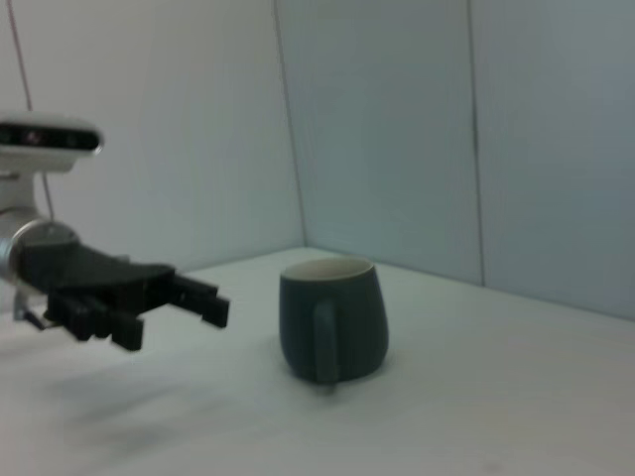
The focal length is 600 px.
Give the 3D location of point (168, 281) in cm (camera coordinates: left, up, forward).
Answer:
(11.5, -3.1, 44.3)

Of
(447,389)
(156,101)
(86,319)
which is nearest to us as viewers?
(86,319)

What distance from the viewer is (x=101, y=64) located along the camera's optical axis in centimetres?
82.5

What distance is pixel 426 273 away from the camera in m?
0.777

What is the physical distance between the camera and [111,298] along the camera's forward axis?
40.9 cm

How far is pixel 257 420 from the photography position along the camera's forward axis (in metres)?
0.434

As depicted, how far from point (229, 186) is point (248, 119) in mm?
110

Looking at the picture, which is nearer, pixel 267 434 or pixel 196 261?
pixel 267 434

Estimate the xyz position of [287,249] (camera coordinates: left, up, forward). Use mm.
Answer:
(63, -17, 1013)

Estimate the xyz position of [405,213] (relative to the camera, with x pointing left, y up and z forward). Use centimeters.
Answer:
(-10.7, 3.4, 78.9)

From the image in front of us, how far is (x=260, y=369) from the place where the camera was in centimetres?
52.5

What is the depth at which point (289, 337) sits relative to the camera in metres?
0.497

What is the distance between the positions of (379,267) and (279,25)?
16.59 inches

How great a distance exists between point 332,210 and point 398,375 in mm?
475

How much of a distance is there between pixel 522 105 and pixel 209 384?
1.310 ft

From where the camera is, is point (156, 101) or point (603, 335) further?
point (156, 101)

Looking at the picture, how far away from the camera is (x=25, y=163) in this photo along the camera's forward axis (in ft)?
1.410

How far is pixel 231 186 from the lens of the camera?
3.111ft

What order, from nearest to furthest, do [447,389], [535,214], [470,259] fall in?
[447,389] → [535,214] → [470,259]

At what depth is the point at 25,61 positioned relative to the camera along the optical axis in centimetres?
77.5

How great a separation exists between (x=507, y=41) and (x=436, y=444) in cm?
40.8

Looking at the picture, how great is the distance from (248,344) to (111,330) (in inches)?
9.06

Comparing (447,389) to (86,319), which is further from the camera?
(447,389)
